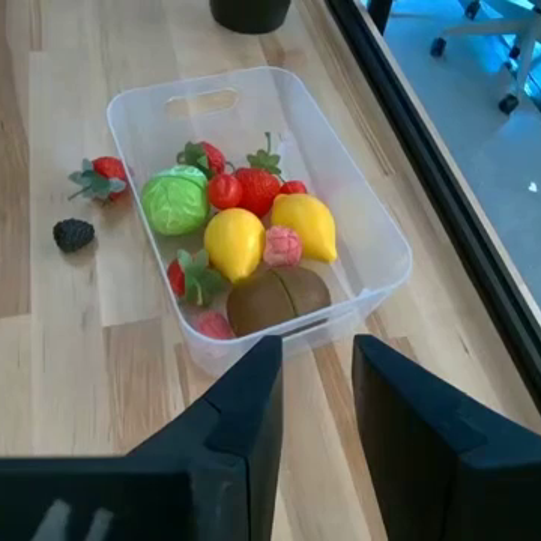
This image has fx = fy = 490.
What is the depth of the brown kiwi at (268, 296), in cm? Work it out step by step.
Physical size ≈ 6.4 cm
Edges: (227, 312), (320, 278)
Size in the image = sqrt((320 - 227)^2 + (312 - 278)^2) = 99 px
Depth = focal length * physical size / size in the image = 490 * 6.4 / 99 = 31.7 cm
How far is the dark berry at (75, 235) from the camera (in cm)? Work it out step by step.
Physical size ≈ 2.6 cm
Edges: (53, 235), (93, 235)
Size in the image = 93 - 53 = 40 px
Depth = focal length * physical size / size in the image = 490 * 2.6 / 40 = 31.9 cm
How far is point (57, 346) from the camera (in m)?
0.310
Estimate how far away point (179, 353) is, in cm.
31.8
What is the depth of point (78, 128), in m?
0.406
